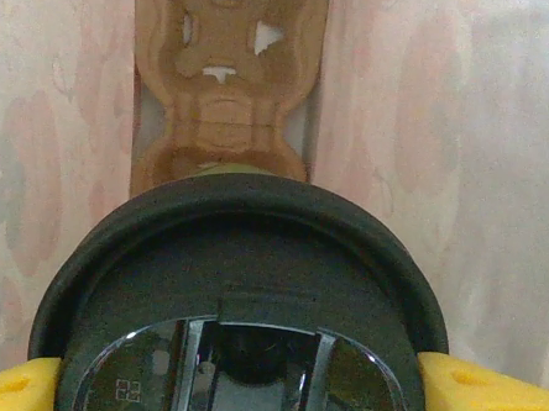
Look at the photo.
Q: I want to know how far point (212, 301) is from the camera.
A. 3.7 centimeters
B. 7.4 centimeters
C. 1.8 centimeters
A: B.
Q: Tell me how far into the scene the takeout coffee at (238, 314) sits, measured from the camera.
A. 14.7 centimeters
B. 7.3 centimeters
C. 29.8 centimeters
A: B.
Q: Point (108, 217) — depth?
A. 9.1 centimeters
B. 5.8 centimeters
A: A.
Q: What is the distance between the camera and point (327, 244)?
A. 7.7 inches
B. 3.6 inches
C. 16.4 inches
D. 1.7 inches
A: B.
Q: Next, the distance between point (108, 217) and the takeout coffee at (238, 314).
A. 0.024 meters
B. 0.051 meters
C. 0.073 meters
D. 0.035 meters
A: D.
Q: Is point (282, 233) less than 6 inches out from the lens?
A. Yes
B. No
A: A.
